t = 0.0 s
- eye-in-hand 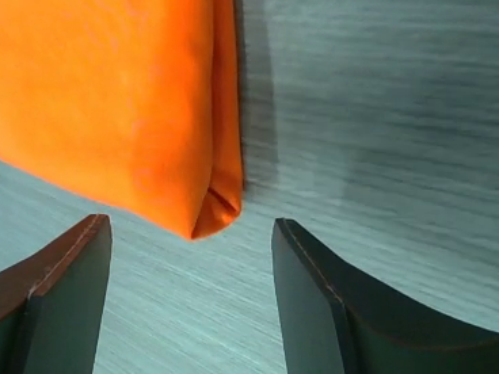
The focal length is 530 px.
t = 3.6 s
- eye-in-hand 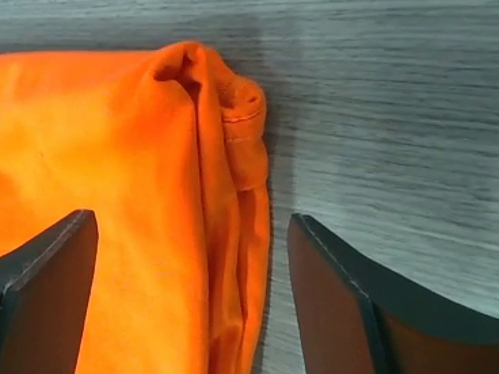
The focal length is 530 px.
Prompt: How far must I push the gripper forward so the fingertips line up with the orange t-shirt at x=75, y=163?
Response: It's 0.039 m.

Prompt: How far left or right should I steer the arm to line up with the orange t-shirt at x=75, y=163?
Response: 0.041 m left to line up with the orange t-shirt at x=75, y=163.

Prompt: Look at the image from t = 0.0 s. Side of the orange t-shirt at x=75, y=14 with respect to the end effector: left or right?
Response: Should be left.

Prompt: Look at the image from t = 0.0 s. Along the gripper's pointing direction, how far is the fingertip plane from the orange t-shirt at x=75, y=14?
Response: Looks like 0.074 m.

